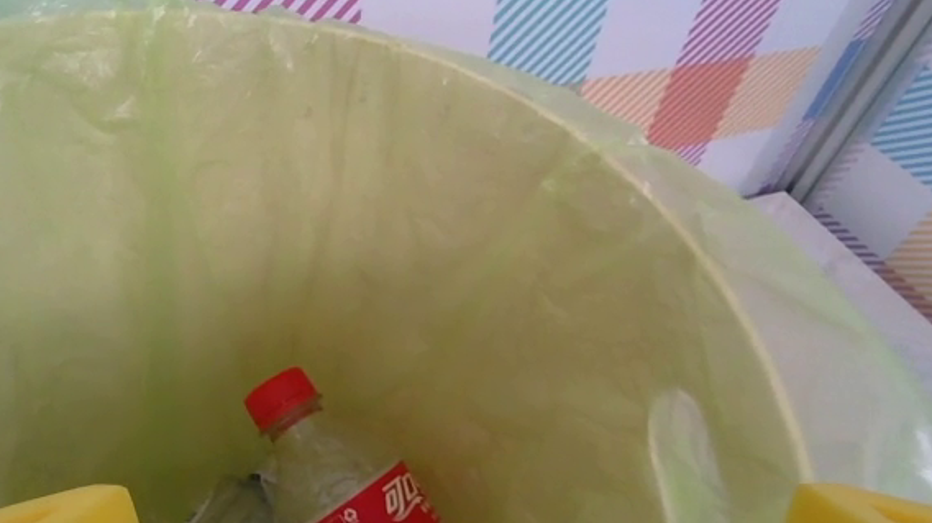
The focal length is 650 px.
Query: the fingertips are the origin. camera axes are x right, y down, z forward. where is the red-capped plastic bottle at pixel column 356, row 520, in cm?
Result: (-4.0, 6.2, 16.3)
